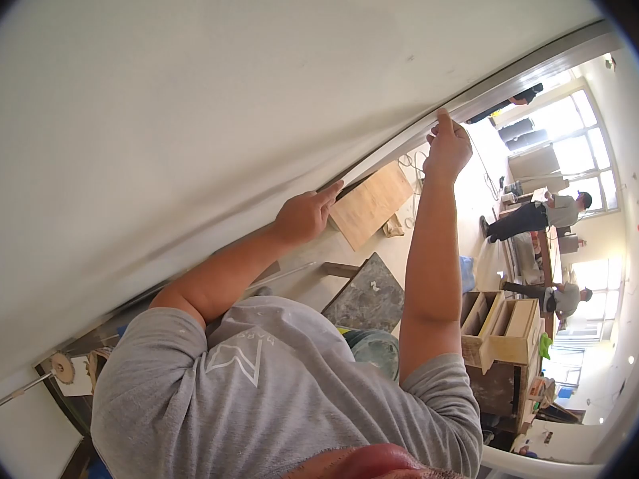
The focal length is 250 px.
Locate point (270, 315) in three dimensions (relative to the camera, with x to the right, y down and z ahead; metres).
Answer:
(-0.079, 0.122, 0.378)

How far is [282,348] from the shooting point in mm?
288

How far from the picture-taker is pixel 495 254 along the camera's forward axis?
2.577 m

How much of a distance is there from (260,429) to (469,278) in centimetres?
258.2

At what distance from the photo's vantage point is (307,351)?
0.303 m

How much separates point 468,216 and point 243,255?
8.706 feet

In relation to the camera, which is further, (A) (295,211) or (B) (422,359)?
(A) (295,211)

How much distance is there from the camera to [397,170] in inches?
56.86

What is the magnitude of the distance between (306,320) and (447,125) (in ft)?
1.298

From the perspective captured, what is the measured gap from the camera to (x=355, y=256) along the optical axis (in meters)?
1.651

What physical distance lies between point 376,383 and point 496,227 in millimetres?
3145

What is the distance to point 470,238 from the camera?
2.353m

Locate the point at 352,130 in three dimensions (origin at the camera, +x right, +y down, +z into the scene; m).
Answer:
(0.046, -0.148, 0.308)

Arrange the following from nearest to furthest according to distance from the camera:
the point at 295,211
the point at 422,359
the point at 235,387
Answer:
1. the point at 235,387
2. the point at 422,359
3. the point at 295,211

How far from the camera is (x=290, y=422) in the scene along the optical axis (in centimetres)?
16.7

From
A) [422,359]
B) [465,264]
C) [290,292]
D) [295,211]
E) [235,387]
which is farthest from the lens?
[465,264]

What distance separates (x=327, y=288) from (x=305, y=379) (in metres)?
1.309

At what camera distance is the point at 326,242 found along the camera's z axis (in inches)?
62.71

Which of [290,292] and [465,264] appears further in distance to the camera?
[465,264]

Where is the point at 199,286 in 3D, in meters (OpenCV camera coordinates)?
(-0.184, 0.073, 0.339)

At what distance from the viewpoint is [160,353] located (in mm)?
183

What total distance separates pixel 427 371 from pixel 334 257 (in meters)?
1.281
